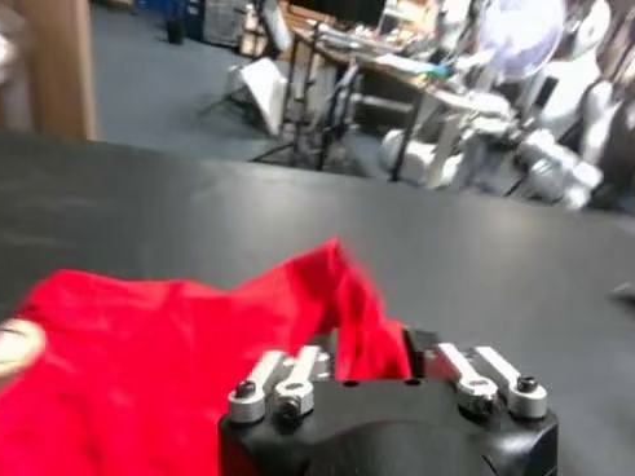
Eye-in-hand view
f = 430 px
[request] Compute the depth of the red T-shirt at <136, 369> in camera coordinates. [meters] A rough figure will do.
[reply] about 0.25 m
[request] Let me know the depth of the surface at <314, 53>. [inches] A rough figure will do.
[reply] about 90 in
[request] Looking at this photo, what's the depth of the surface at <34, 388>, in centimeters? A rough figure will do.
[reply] about 23 cm
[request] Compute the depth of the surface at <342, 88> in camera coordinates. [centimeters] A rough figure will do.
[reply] about 212 cm
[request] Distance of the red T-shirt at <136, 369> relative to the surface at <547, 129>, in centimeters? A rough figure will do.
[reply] about 205 cm
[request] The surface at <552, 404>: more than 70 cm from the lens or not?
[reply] no
